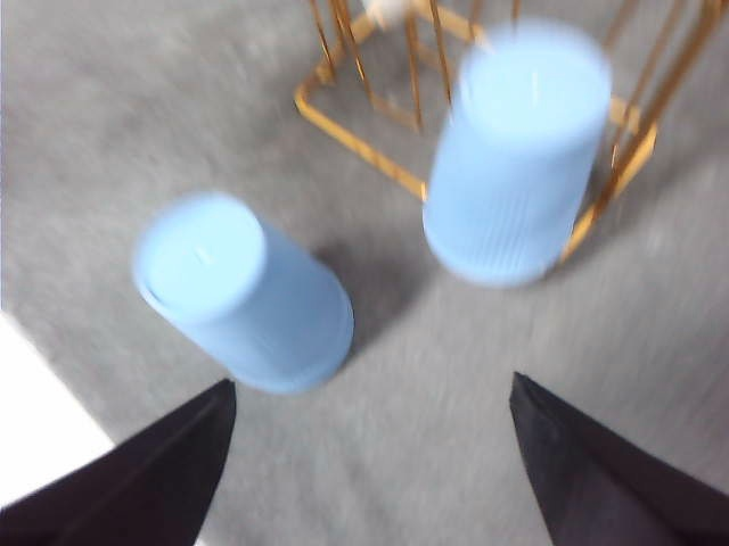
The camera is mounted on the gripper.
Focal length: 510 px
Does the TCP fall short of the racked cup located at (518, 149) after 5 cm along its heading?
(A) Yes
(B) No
(A) Yes
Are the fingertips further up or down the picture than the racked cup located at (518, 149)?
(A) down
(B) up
(A) down
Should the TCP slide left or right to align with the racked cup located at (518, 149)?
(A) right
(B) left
(A) right
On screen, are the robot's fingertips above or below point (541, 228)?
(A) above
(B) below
(B) below
